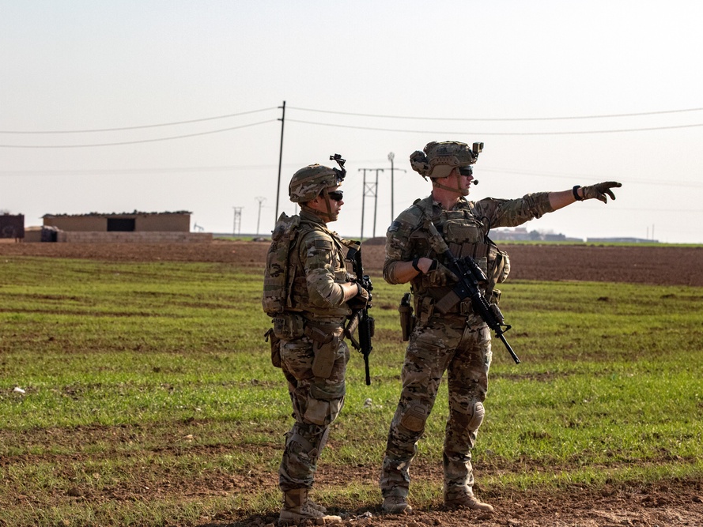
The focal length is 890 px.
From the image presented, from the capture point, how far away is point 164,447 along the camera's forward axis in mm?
8411

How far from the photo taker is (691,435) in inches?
355

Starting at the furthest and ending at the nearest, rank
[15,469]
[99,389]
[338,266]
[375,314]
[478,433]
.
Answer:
[375,314]
[99,389]
[478,433]
[15,469]
[338,266]

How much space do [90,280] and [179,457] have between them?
2466 cm

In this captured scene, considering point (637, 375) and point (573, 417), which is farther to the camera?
point (637, 375)

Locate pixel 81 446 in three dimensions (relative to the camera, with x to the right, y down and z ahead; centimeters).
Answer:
(-254, 173, 837)

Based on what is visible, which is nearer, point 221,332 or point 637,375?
point 637,375

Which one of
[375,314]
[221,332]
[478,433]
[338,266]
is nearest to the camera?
[338,266]

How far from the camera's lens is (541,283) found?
34963 mm

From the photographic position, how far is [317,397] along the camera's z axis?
19.3ft

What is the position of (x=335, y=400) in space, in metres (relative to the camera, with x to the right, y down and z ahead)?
(-0.11, 0.91, 5.94)

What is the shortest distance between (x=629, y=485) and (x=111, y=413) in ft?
18.0

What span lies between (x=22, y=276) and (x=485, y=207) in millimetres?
28030

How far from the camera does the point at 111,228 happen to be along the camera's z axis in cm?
7557

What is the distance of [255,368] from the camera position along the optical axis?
1305 cm

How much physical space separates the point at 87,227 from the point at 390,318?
61.5 meters

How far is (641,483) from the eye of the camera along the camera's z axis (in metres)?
7.16

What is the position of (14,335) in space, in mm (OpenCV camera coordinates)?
(-6113, 1306, 16126)

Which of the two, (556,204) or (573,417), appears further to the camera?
(573,417)

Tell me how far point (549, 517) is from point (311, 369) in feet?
6.42

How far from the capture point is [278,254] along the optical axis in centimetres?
596

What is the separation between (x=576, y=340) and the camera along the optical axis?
1738 cm

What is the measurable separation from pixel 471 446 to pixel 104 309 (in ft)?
54.0
